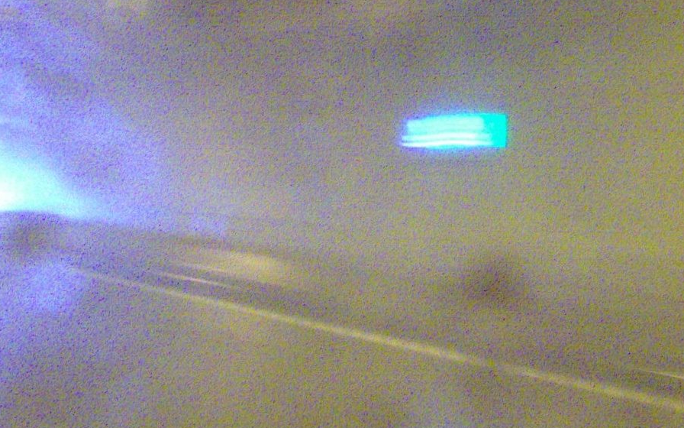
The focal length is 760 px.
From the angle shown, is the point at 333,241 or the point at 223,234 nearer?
the point at 333,241

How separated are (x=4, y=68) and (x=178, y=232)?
638cm

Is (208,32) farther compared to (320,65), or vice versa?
(208,32)

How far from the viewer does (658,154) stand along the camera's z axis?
5.84 meters

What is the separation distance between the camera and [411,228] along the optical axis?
7490 mm

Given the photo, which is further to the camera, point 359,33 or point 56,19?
point 56,19

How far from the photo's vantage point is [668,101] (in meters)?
5.83

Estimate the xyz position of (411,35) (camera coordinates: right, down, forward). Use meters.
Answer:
(0.70, -1.72, 7.41)

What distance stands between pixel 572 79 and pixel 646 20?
0.79m

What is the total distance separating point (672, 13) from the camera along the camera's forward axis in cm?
572

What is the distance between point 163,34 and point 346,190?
3964 millimetres

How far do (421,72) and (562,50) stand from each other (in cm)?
152

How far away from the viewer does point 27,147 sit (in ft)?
44.8

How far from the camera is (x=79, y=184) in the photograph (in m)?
12.1

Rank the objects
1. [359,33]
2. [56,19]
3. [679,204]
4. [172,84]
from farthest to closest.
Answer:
[56,19]
[172,84]
[359,33]
[679,204]

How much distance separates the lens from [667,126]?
5800 mm

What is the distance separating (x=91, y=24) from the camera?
11586mm

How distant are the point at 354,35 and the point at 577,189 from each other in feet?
9.59

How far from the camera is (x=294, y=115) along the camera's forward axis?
28.6ft

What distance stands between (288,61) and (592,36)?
3.72m

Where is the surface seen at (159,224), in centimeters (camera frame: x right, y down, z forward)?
(-244, 12, 1038)

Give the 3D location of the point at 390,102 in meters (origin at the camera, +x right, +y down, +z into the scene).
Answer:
(0.50, -1.11, 7.69)

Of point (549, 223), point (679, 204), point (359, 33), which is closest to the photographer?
point (679, 204)
